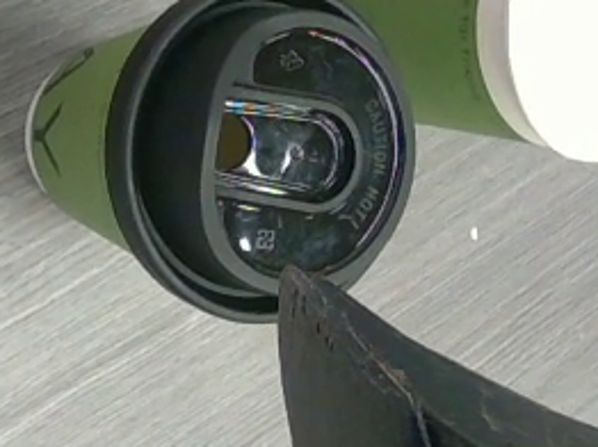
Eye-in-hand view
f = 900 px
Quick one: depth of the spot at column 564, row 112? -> 11.5 inches
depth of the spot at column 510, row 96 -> 11.2 inches
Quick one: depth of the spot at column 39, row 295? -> 12.3 inches
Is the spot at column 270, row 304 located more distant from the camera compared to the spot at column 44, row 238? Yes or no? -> no
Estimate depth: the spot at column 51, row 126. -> 10.5 inches
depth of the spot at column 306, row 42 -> 8.7 inches
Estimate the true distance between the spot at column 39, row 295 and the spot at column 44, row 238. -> 0.8 inches
